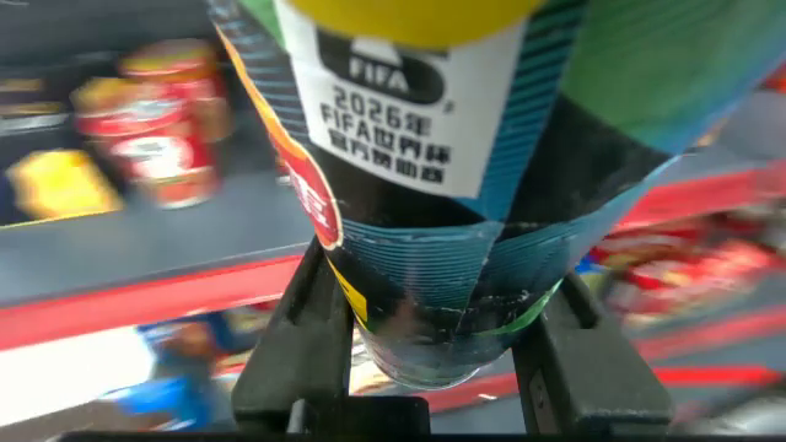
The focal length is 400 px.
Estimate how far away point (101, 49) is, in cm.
45.5
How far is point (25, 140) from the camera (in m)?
0.341
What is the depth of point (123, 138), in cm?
33.4
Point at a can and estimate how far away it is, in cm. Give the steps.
Position in the image: (132, 114)
Opposite edges: (120, 166), (184, 101)
Size in pixels = √((184 - 120)² + (166 - 101)²) = 91 px
Physical size ≈ 8.1 cm
Distance from the camera = focal length × physical size / size in pixels = 400 × 8.1 / 91 = 35.6 cm
